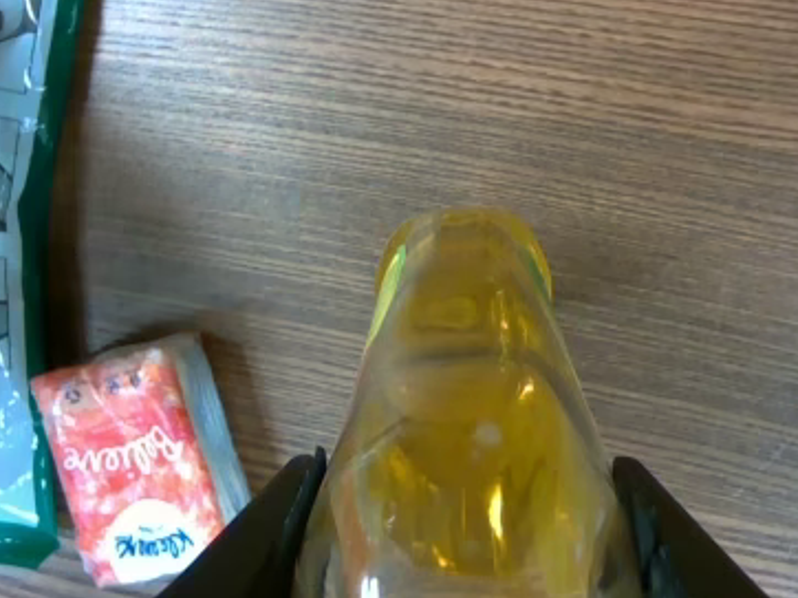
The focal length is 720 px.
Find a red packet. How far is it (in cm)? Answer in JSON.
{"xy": [131, 407], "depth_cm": 22.5}
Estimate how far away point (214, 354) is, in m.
0.250
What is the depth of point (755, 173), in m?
0.220
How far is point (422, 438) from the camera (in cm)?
8.2
